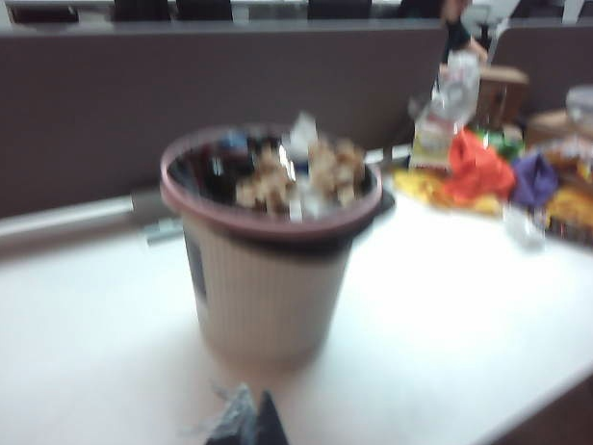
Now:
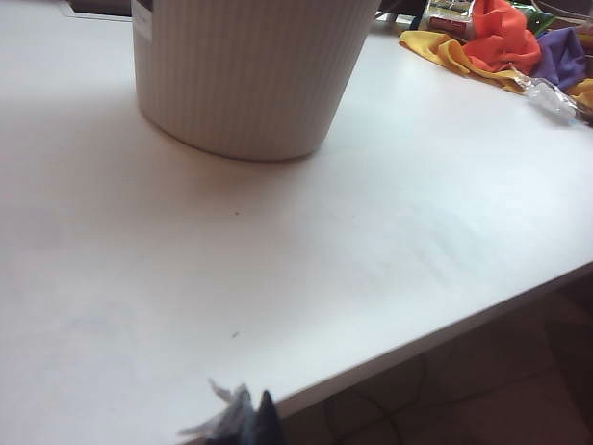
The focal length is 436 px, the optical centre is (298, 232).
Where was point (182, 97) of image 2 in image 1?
[229, 345]
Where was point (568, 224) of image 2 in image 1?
[517, 381]
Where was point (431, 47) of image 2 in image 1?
[419, 189]
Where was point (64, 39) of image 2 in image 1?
[148, 278]
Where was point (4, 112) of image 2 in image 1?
[123, 367]
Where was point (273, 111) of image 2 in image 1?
[287, 348]
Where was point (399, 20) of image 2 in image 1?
[394, 154]
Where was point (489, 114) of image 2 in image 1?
[466, 259]
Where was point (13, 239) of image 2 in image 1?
out of view
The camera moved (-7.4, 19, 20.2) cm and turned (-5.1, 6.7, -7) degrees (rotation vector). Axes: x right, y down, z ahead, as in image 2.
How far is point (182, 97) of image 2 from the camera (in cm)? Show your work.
In image 1: (229, 345)
Lens distortion: small
With the camera's turn undone = (229, 345) rotated by (5.1, -6.7, 7) degrees = (166, 295)
Shift in y = 295 - 97 = 198 px
Pixels from centre = 295 - 232 = 63 px
Depth = (focal length * move down - pixels from centre * move ahead) / shift = (436 * 19 - 63 * 20.2) / 198 = (8284 - 1272.6) / 198 = 7011.4 / 198 = 35.4 cm
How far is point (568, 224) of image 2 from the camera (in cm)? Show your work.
In image 1: (517, 381)
Lens distortion: small
With the camera's turn undone = (517, 381) rotated by (5.1, -6.7, 7) degrees = (436, 354)
Shift in x = 436 - 568 = -132 px
Pixels from centre = 436 - 298 = 138 px
Depth = (focal length * move right - pixels from centre * move ahead) / shift = (436 * (-7.4) - 138 * 20.2) / (-132) = (-3226.4 - 2787.6) / (-132) = -6014 / (-132) = 45.6 cm
